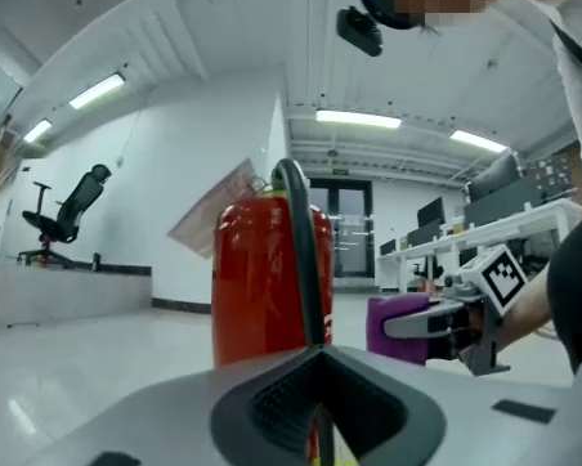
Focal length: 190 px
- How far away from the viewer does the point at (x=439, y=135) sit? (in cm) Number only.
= 252.3
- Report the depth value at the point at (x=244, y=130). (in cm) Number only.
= 188.6
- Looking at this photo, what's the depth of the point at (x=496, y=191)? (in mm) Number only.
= 1071
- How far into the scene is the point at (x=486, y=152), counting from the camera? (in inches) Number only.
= 105.0
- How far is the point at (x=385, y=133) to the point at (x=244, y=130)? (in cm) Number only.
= 252.7
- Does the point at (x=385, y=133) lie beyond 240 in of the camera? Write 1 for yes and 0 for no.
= 0
